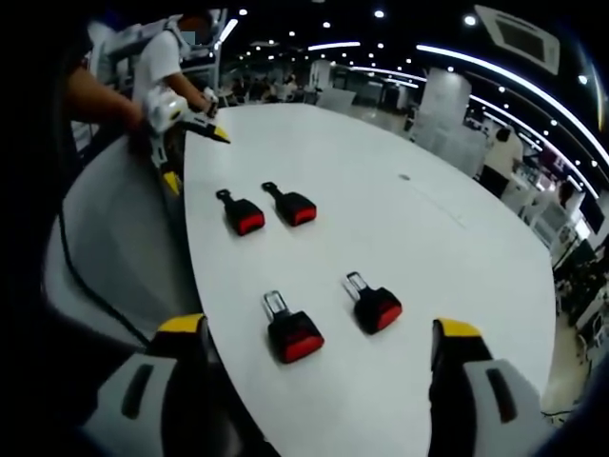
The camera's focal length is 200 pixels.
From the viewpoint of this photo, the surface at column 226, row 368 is 6.5 in away.
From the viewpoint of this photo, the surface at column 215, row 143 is 24.8 in away.
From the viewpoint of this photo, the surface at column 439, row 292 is 10.5 in away.
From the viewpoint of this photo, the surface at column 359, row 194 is 17.7 in away.
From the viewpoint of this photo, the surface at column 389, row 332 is 8.6 in away.
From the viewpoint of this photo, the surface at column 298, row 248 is 12.1 in away.
